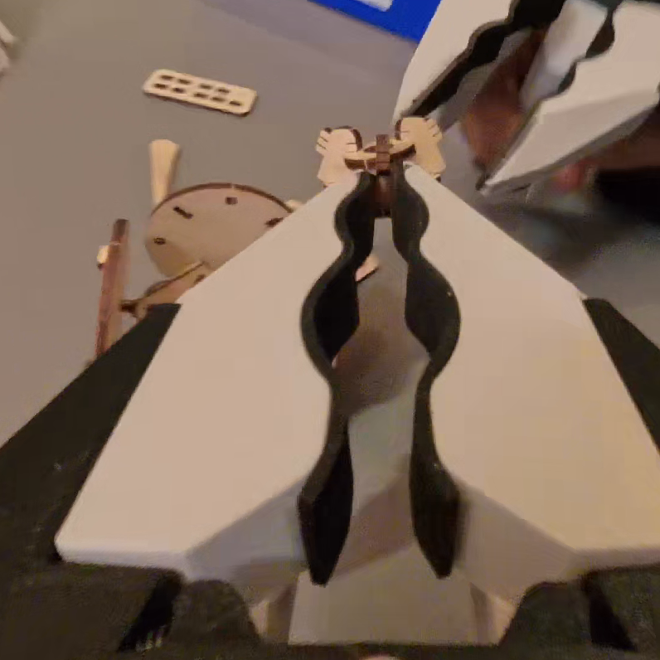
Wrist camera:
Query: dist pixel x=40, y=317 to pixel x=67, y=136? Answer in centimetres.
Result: 10.9
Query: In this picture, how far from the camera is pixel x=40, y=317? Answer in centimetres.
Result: 24.2
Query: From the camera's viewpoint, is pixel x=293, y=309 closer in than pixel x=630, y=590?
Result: no
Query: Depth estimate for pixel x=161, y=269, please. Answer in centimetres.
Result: 23.3
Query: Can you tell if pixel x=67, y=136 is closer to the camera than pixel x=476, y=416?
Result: no
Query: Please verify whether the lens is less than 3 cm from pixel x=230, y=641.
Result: no
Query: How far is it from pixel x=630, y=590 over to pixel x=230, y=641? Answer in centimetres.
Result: 3.6
